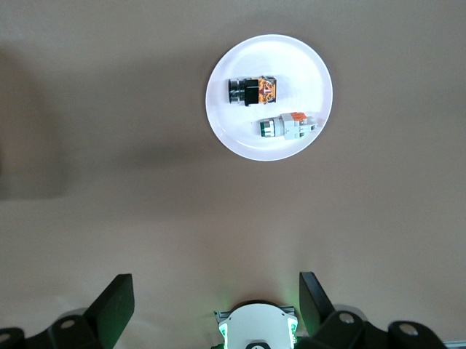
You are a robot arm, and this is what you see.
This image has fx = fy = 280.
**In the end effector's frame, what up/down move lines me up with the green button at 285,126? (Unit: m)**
Move the gripper 0.103 meters up.

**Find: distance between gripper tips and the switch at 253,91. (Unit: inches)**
My estimate: 11.4 inches.

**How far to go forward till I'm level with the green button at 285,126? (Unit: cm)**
Around 25.7 centimeters to go.

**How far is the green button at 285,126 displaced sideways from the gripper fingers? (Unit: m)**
Best guess: 0.087 meters to the right.

